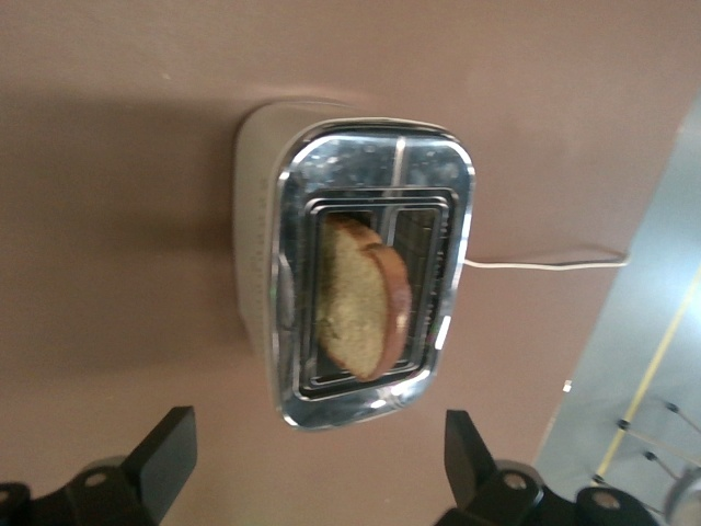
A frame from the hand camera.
> Is the spot at pixel (531, 421) more in the foreground than the toaster seen at (263, 274)? (Y/N)
N.
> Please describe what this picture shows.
A toaster with a shiny metal top and bread in it sits on a brownish surface, with a white cord to its right and two dark gripper fingers at the bottom of the view.
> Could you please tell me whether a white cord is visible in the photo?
Yes, there is.
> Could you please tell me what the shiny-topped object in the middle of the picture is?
It is a toaster.
> When you look at this picture and think about how far things are from the camera, which would you say is nearer, the spot at pixel (403, 148) or the spot at pixel (510, 239)?
spot at pixel (403, 148)
> Find the distance between the bread seen at (362, 300) and the camera. [cm]
28.4
> How much is the distance from the spot at pixel (127, 179) to the toaster seen at (263, 274)? [cm]
18.9
